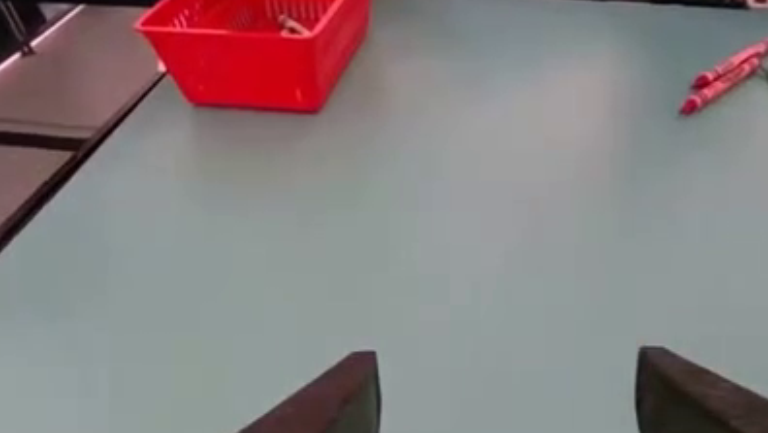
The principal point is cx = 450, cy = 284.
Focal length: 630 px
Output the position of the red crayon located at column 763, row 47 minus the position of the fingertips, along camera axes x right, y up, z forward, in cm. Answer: (20.9, 17.8, 32.4)
